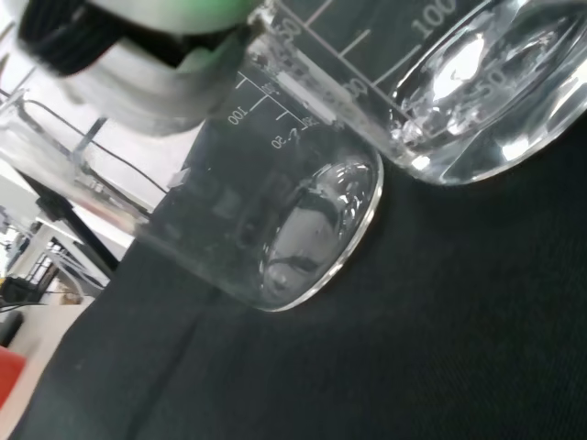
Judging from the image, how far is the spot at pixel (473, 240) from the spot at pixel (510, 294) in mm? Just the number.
19
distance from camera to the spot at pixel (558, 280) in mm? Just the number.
96
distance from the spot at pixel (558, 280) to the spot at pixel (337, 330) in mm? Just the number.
58
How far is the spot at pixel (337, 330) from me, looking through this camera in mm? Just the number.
140
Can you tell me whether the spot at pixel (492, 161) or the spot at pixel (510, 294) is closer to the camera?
spot at pixel (510, 294)
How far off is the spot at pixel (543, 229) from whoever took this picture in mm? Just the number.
105
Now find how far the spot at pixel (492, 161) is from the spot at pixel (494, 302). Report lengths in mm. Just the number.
37
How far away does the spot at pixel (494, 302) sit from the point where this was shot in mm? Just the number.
105
